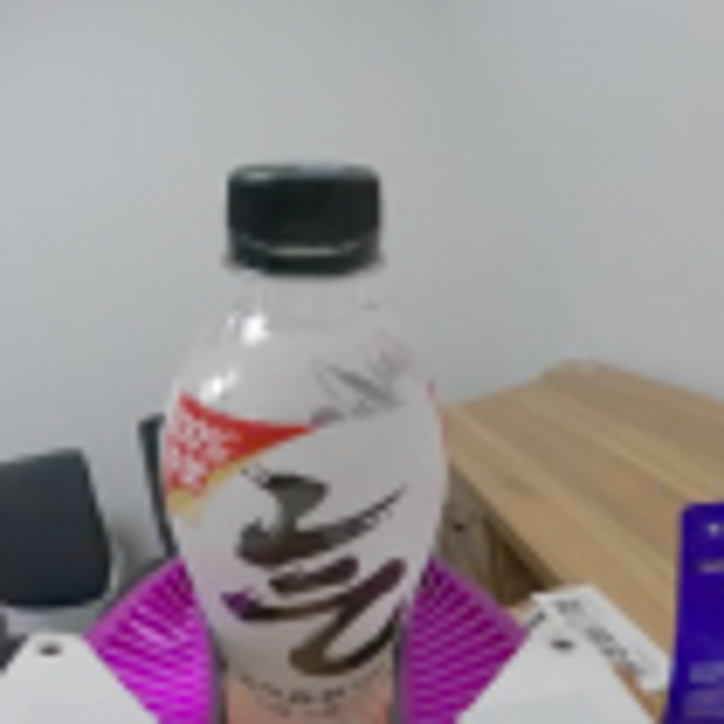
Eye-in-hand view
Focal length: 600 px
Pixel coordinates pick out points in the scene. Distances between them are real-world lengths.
A straight line from point (451, 175) to point (299, 51) would be 54 cm long.
A straight line from point (237, 17) to point (72, 327) would be 98 cm long.
A straight line from point (437, 72) to point (672, 458) would be 125 cm long.
Point (437, 72) sits 156 cm from the camera.
The picture puts point (299, 51) at a depth of 149 cm.
The depth of point (210, 182) is 150 cm.
